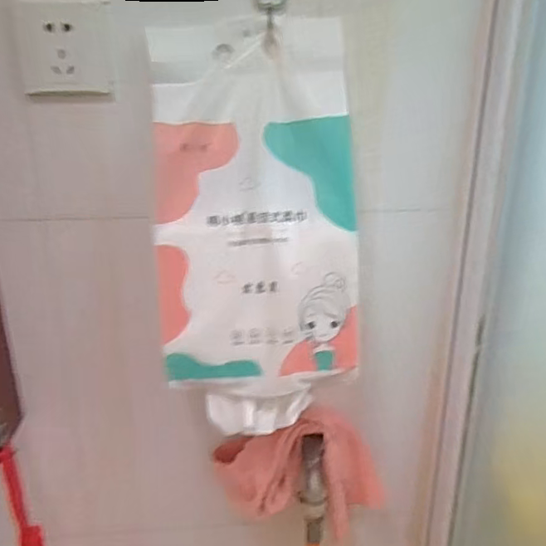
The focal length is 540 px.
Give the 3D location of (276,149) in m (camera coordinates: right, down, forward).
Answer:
(0.004, -0.122, 0.538)

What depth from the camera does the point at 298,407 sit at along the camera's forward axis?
57.6 cm

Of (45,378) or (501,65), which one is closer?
(501,65)

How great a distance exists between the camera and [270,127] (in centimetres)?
53.9

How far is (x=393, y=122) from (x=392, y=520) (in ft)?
1.801

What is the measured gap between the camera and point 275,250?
1.747ft

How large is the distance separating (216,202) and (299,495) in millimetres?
369

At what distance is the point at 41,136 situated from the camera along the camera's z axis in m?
0.569

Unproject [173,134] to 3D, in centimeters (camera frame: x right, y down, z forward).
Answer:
(-9.4, -13.2, 51.5)

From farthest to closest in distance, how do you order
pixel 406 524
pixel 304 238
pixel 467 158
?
pixel 406 524 → pixel 467 158 → pixel 304 238

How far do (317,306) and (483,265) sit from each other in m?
0.206

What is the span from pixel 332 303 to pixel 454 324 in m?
0.197

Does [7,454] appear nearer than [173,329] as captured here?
No

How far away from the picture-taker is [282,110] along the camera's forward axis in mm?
542

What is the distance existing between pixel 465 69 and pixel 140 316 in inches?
17.75

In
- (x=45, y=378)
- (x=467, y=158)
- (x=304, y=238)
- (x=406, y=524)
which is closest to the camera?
(x=304, y=238)

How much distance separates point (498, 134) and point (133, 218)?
40.1cm

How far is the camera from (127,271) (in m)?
0.622

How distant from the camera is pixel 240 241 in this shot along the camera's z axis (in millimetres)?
534

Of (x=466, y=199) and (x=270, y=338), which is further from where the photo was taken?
(x=466, y=199)

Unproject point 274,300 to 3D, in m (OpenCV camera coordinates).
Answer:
(0.001, 0.028, 0.538)

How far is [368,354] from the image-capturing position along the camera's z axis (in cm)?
69.4

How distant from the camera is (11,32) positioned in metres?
0.515
